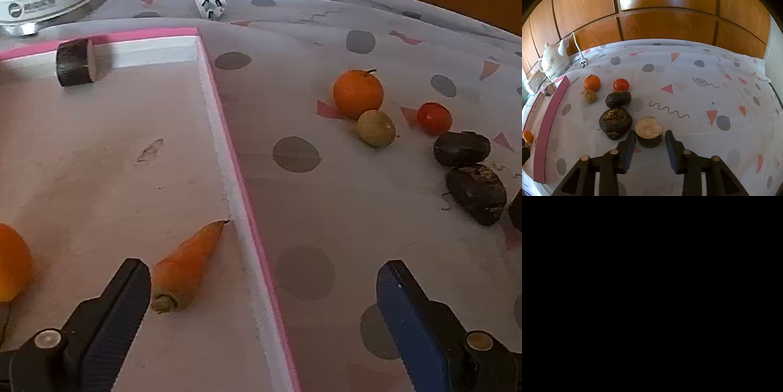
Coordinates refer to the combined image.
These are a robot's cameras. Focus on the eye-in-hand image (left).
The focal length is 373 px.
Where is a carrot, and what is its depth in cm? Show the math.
Pixel: (188, 262)
Edge pixels: (166, 255), (206, 272)
Span in pixels = sqrt((206 - 166)^2 + (272 - 255)^2) = 43 px
Physical span ≈ 1.8 cm
Depth = focal length * physical span / span in pixels = 373 * 1.8 / 43 = 15.6 cm
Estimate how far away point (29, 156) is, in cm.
20.4
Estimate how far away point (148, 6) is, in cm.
37.1
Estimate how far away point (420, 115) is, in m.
0.278
